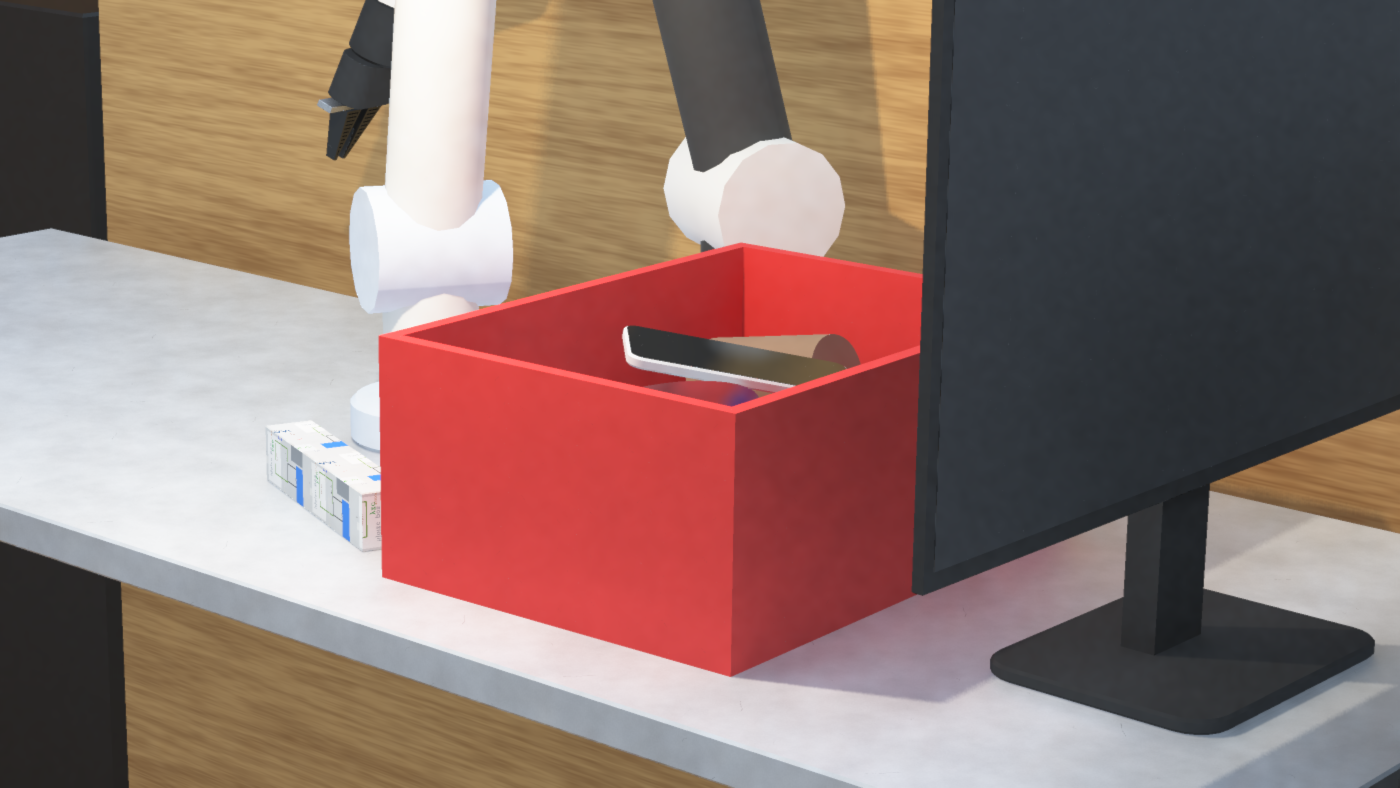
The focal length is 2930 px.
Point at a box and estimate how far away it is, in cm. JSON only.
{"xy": [327, 480], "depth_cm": 209.9}
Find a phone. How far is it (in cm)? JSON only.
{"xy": [720, 360], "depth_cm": 200.3}
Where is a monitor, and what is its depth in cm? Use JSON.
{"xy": [1151, 314], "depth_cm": 174.7}
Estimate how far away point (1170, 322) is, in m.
1.765
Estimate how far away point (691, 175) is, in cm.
235.3
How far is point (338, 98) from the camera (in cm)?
253.3
